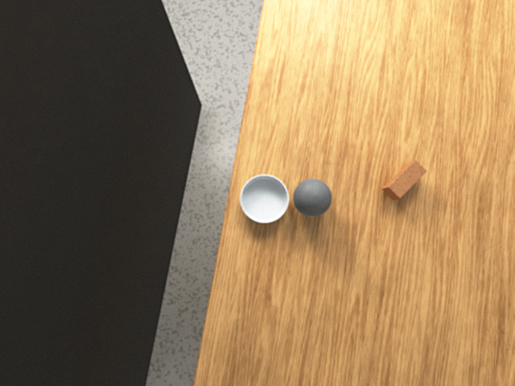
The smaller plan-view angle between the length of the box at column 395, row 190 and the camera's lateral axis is 44 degrees.
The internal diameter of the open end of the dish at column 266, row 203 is 6.9 centimeters.
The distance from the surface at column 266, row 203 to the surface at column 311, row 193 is 8.2 centimeters.
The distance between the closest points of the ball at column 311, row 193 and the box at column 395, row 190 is 8.6 centimeters.
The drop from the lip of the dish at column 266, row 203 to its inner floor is 1.8 centimeters.
